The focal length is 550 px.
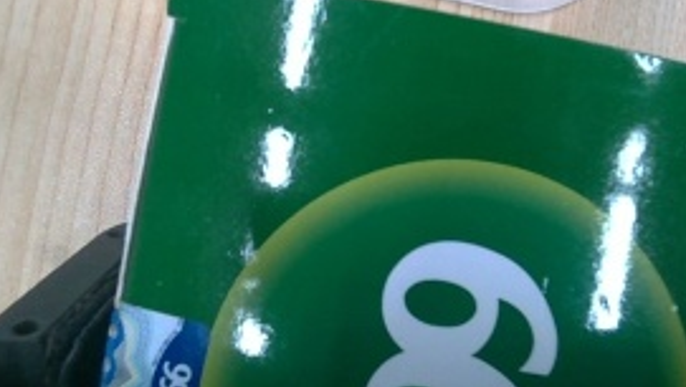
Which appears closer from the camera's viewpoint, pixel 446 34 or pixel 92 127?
pixel 446 34

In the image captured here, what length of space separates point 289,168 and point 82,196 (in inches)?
3.68

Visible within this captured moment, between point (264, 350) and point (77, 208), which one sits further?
point (77, 208)

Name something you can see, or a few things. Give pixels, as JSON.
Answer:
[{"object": "green box", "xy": [469, 284]}]

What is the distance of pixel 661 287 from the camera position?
0.060 m

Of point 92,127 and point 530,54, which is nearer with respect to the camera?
point 530,54

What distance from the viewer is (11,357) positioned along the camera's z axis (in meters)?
0.062

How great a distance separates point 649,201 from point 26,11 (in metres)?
0.144

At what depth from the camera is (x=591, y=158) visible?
61 millimetres

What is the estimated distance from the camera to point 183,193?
64mm

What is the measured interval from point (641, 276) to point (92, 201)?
0.122 metres

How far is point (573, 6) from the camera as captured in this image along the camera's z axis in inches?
5.39

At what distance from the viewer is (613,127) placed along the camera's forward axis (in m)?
0.061

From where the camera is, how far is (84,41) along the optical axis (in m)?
0.138

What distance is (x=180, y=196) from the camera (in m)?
0.064

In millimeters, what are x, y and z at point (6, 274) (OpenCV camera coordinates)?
(-82, 20, 136)

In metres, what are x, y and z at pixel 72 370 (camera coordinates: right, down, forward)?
(-0.033, 0.021, 0.066)
